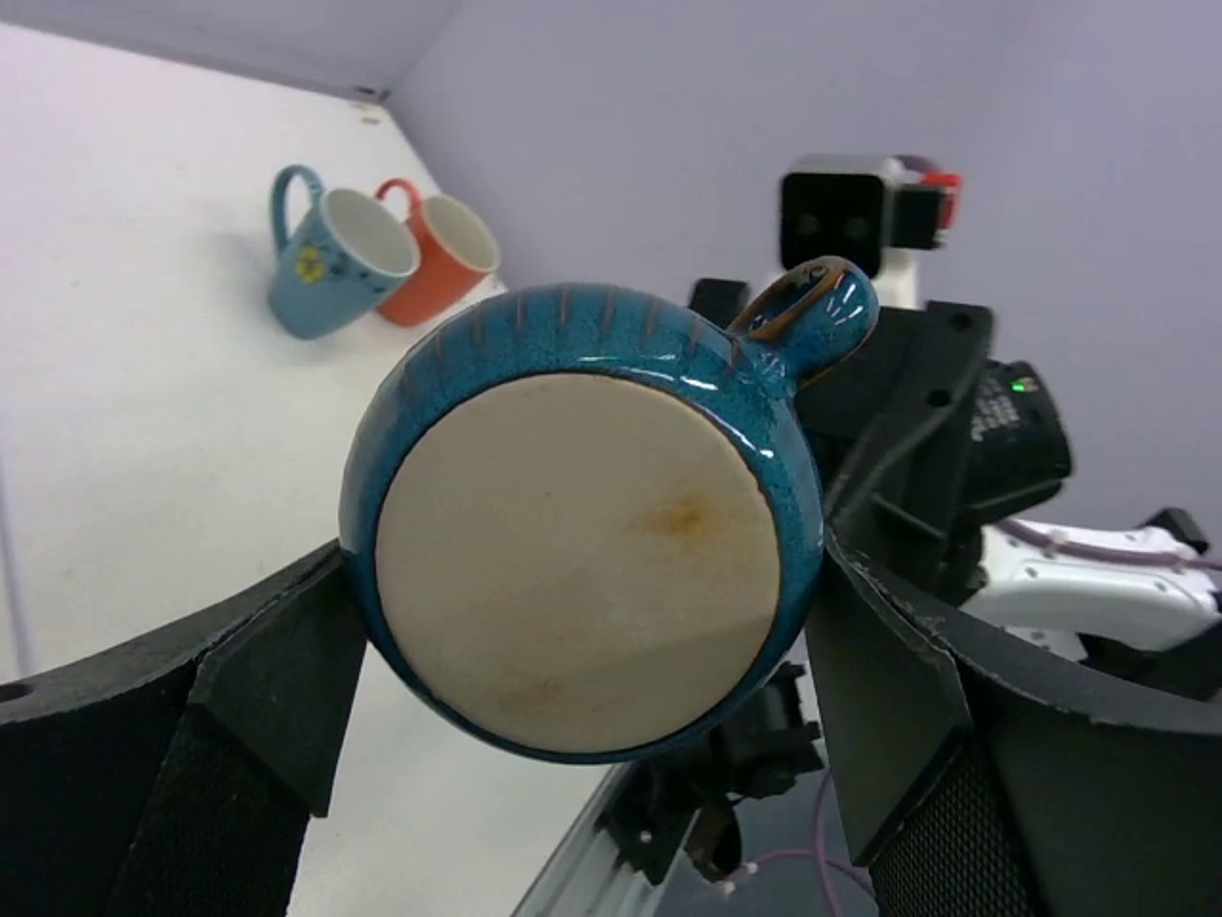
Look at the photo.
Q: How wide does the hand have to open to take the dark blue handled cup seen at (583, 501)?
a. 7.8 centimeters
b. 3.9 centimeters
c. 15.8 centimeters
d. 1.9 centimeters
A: a.
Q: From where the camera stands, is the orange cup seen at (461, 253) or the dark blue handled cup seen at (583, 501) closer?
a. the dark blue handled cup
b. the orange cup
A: a.
